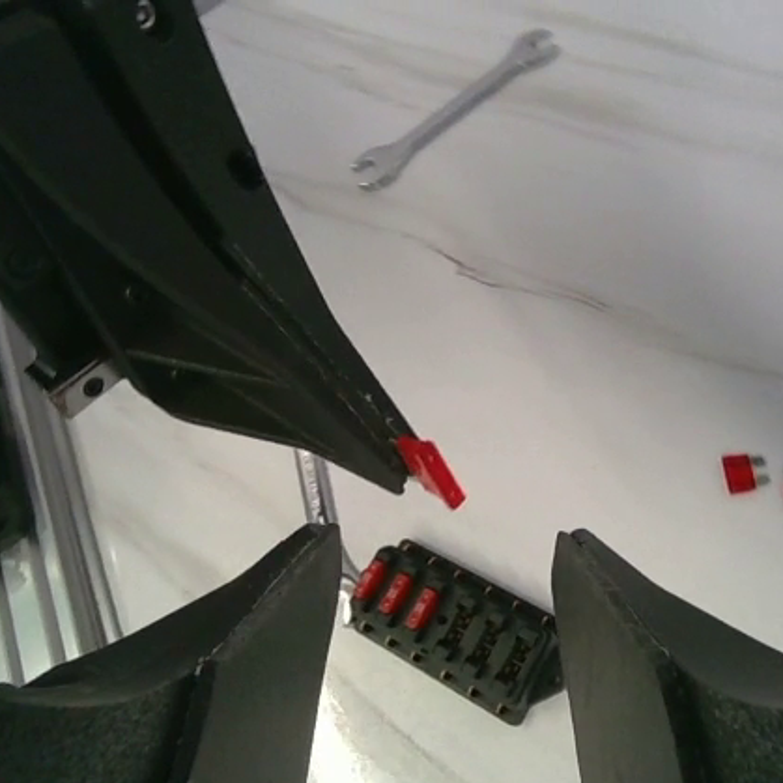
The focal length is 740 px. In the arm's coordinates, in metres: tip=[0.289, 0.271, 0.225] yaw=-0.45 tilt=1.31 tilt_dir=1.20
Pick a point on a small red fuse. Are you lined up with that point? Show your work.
Small red fuse: pixel (369, 583)
Spot straight below the gripper: (578, 674)
Offset right in the image ≈ -0.089 m
Offset up in the image ≈ 0.039 m
Image right, in the arm's axes = (cos(yaw), sin(yaw)) = (cos(-0.45), sin(-0.45)) = (0.900, -0.435)
Image up, in the arm's axes = (-sin(yaw), cos(yaw)) = (0.435, 0.900)
Move = offset right · image right + offset up · image up = -0.089 · (0.900, -0.435) + 0.039 · (0.435, 0.900) = (-0.063, 0.074) m
Goal = tip + move = (0.289, 0.271) + (-0.063, 0.074) = (0.226, 0.345) m
Distance to move = √((-0.063)² + 0.074²) = 0.097 m
Lined up (within 0.02 m)? 0.097 ≥ 0.02, so no
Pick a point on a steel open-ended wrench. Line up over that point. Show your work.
Steel open-ended wrench: pixel (535, 47)
Spot straight below the gripper: (578, 674)
Offset right in the image ≈ 0.000 m
Offset up in the image ≈ 0.392 m
Image right, in the arm's axes = (cos(yaw), sin(yaw)) = (cos(-0.45), sin(-0.45)) = (0.900, -0.435)
Image up, in the arm's axes = (-sin(yaw), cos(yaw)) = (0.435, 0.900)
Move = offset right · image right + offset up · image up = 0.000 · (0.900, -0.435) + 0.392 · (0.435, 0.900) = (0.171, 0.353) m
Goal = tip + move = (0.289, 0.271) + (0.171, 0.353) = (0.460, 0.624) m
Distance to move = √(0.171² + 0.353²) = 0.392 m
Lined up before the move (within 0.02 m)? 0.392 ≥ 0.02, so no
